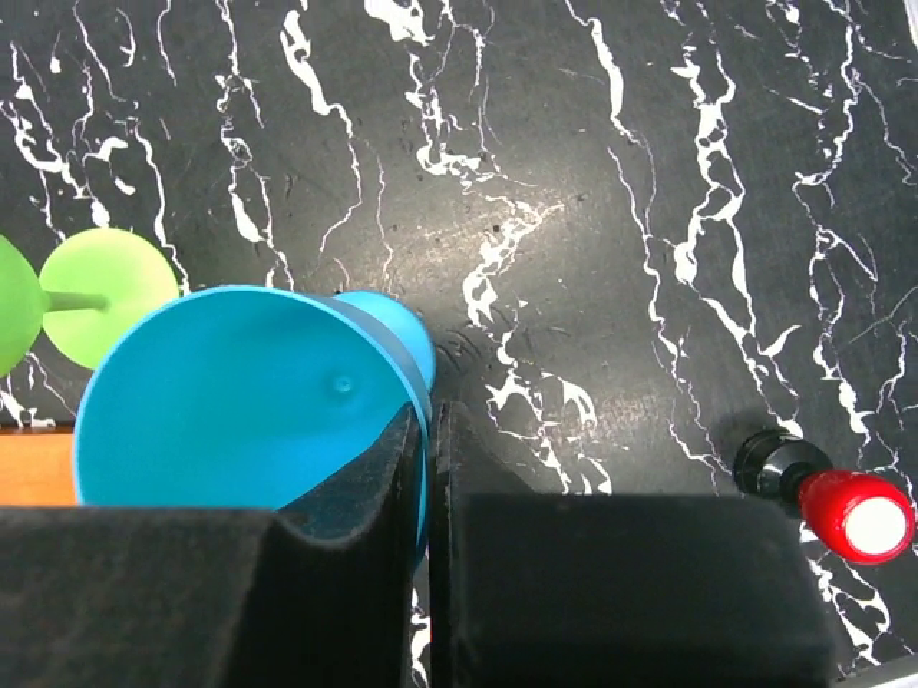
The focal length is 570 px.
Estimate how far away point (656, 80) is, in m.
0.279
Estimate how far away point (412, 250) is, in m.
0.287
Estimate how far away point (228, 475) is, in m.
0.164
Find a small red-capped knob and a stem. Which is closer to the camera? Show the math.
Small red-capped knob: at (855, 512), depth ≈ 21.9 cm
Stem: at (59, 301), depth ≈ 24.7 cm
Comparison: 21.9 < 24.7
Answer: small red-capped knob
